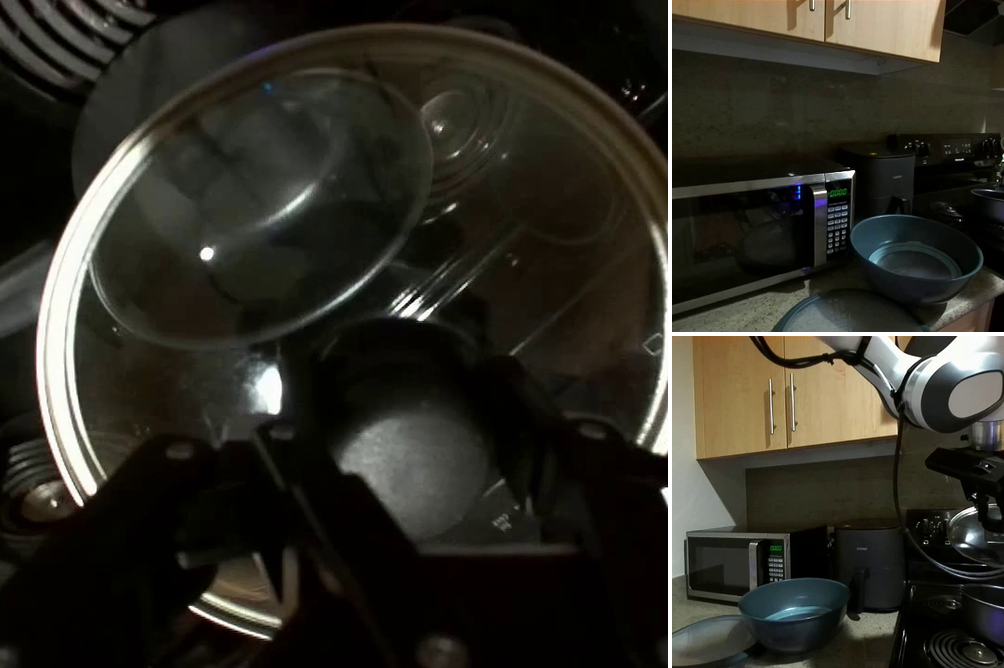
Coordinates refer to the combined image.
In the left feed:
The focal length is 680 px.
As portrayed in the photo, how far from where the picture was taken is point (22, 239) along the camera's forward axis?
1.323 feet

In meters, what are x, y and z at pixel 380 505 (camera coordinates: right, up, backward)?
(0.006, -0.024, -0.098)

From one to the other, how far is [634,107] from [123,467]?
56.5 cm

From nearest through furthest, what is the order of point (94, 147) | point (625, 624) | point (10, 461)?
1. point (625, 624)
2. point (94, 147)
3. point (10, 461)

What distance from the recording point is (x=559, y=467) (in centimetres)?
12.9

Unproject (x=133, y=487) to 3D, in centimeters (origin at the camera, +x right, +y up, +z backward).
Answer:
(-3.2, -2.4, -10.6)

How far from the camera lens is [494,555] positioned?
99mm

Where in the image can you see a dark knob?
[413,473]

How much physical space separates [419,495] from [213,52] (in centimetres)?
25.0

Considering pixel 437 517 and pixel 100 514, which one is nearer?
pixel 100 514

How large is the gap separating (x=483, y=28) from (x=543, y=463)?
1.247ft

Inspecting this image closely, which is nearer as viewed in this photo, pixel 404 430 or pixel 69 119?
pixel 404 430

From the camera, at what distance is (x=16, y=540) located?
584 mm

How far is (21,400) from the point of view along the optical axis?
49.5cm

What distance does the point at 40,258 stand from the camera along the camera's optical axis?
32.7 cm

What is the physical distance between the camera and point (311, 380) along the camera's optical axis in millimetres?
155

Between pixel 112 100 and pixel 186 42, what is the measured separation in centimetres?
4.6

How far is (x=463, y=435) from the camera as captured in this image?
0.160m
